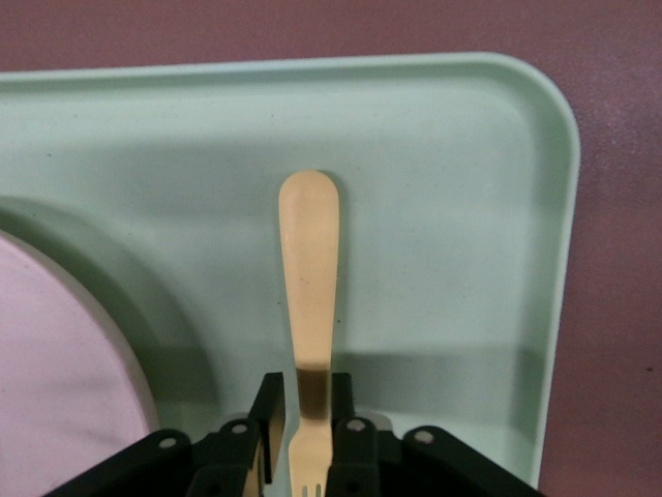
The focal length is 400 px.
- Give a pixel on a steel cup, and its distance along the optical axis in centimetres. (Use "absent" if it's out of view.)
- absent
